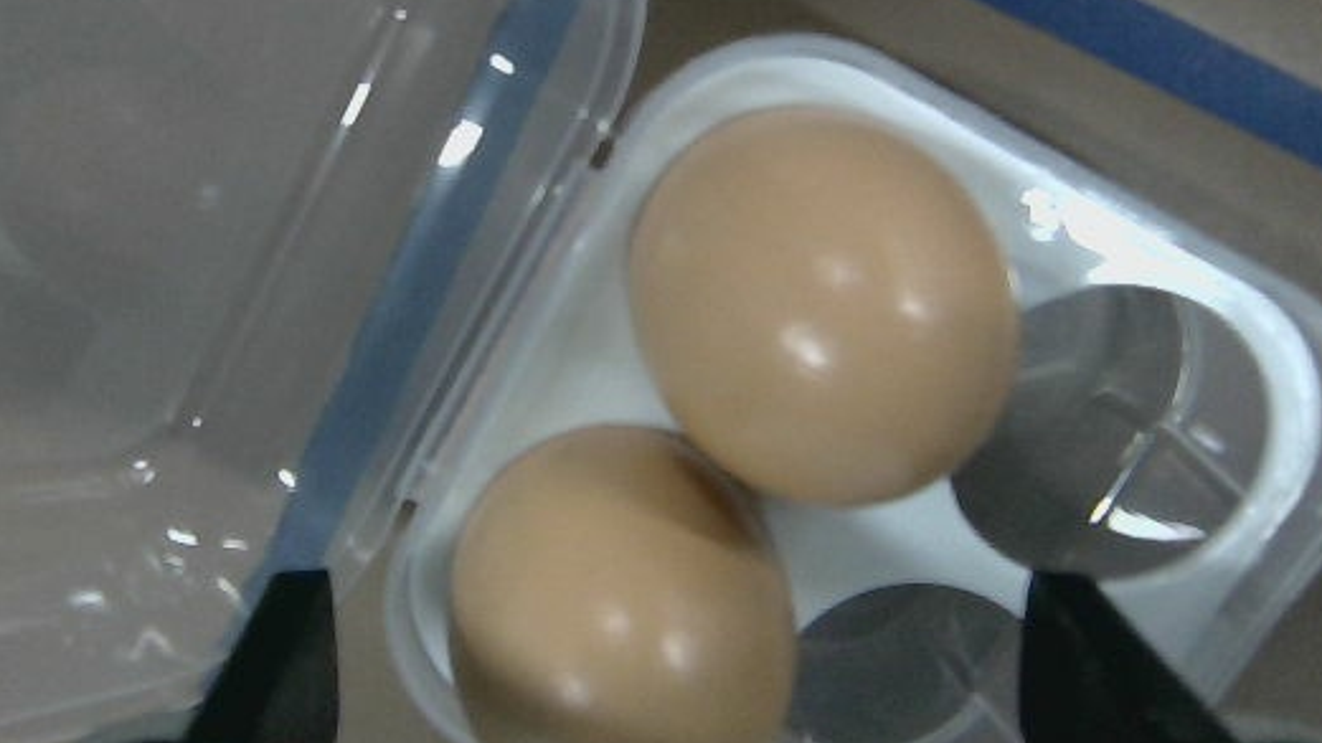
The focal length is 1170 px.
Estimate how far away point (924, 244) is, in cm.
11.8
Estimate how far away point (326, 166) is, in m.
0.17
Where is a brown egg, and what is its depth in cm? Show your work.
Position in the image: (625, 642)
Endpoints: (452, 628), (792, 628)
Apparent size = 792 - 452 = 340 px
Actual size: about 3.9 cm
Depth = focal length * actual size / apparent size = 1170 * 3.9 / 340 = 13.4 cm
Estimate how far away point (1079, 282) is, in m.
0.14
